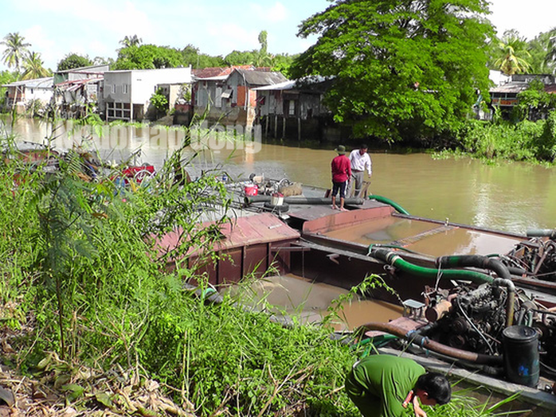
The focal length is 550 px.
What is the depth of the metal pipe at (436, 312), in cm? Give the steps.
Edges: (425, 318), (451, 302)
Actual size ≈ 34.1 cm
Size in pixels = sqrt((451 - 425)^2 + (318 - 302)^2) = 31 px
Distance = focal length * actual size / size in pixels = 550 * 34.1 / 31 = 605.0 cm
